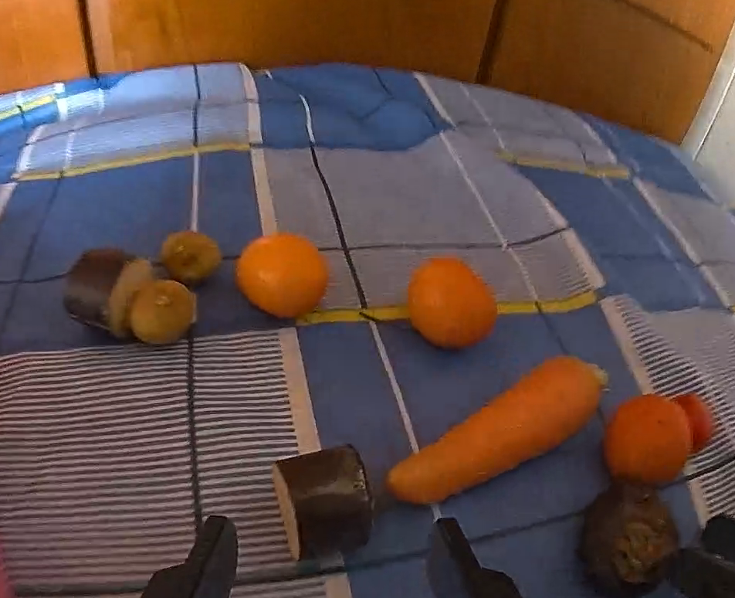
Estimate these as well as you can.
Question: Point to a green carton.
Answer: This image doesn't seem to have a green carton in it.

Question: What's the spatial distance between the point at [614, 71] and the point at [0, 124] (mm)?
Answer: Around 671 mm.

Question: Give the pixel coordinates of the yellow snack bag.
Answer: I can't find the yellow snack bag in this picture.

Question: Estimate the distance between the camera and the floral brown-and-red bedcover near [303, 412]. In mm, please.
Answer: The camera can't see the floral brown-and-red bedcover from here.

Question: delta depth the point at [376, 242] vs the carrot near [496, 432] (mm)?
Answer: Around 100 mm.

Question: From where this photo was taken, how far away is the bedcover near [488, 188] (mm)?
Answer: Around 299 mm.

